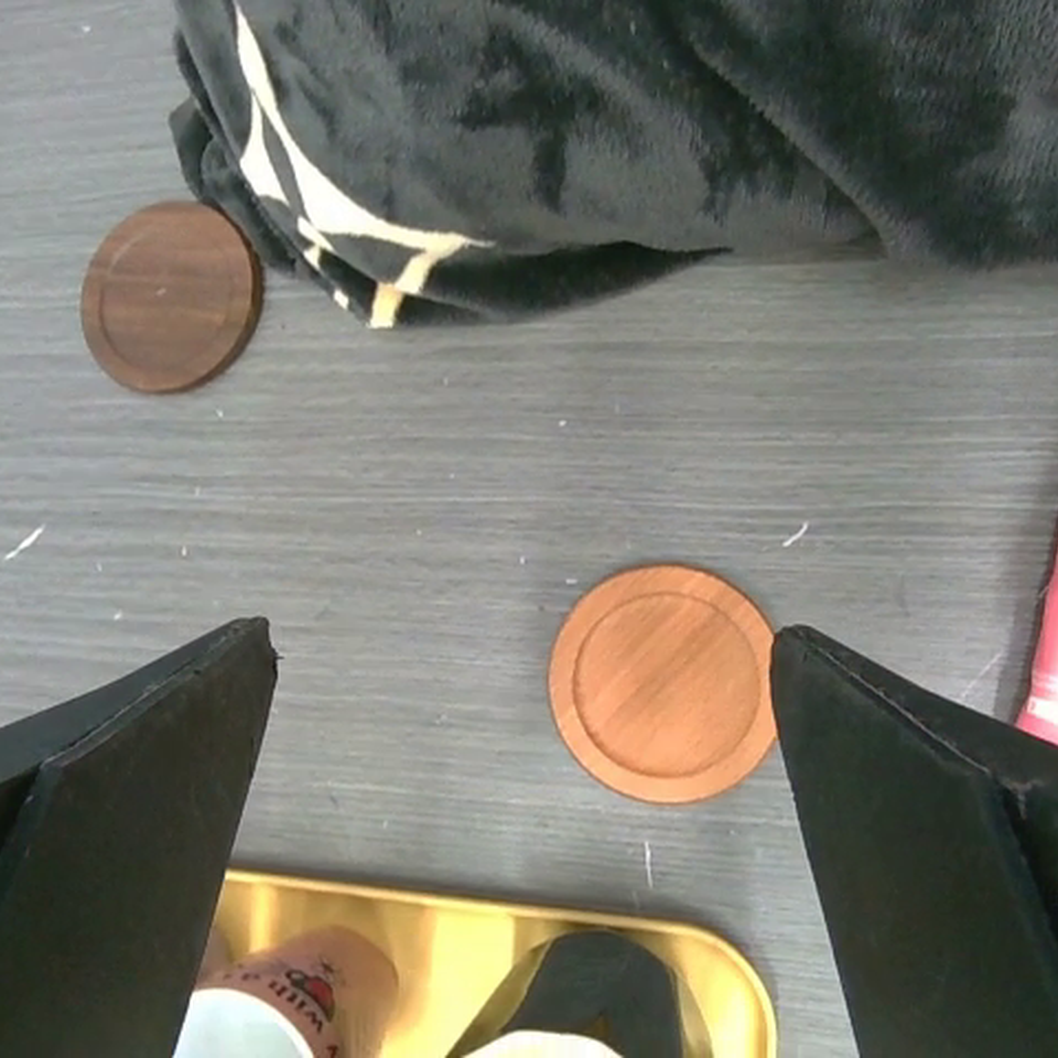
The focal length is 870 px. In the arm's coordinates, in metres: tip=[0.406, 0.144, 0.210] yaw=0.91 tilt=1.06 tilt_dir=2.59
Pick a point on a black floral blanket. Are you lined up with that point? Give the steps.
Black floral blanket: at (719, 111)
Where the gripper would land, going straight down: (623, 668)
Gap right in the picture ≈ 0.042 m
Gap up in the picture ≈ 0.145 m
Picture right, in the arm's axes = (cos(yaw), sin(yaw)) = (cos(0.91), sin(0.91)) = (0.614, 0.790)
Picture up, in the arm's axes = (-sin(yaw), cos(yaw)) = (-0.790, 0.614)
Move = gap right * picture right + gap up * picture up = 0.042 * (0.614, 0.790) + 0.145 * (-0.790, 0.614) = (-0.089, 0.122) m
Goal = tip + move = (0.406, 0.144) + (-0.089, 0.122) = (0.317, 0.266) m
Distance to move = sqrt((-0.089)^2 + 0.122^2) = 0.151 m
Lined up (within 0.02 m)? 0.151 >= 0.02, so no
